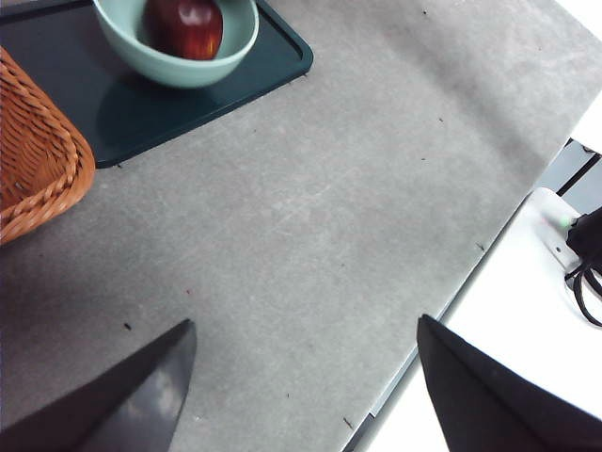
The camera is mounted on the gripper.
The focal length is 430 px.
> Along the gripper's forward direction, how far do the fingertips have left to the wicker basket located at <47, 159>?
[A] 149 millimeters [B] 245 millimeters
[A]
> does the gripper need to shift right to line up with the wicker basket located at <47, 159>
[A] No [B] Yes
[A]
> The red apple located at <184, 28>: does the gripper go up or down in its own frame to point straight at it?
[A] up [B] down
[A]
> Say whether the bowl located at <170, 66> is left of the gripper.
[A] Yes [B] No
[A]
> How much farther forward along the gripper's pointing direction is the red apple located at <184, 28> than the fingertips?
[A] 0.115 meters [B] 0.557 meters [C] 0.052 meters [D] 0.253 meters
[D]
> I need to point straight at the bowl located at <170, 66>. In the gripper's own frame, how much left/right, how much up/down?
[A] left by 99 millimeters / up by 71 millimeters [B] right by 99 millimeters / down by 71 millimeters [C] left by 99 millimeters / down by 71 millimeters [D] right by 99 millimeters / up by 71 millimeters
[A]
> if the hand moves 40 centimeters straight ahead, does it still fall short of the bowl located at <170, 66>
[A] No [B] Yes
[A]
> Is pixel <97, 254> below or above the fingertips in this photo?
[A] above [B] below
[A]
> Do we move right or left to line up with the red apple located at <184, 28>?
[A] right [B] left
[B]
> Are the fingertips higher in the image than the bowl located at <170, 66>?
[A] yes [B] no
[B]
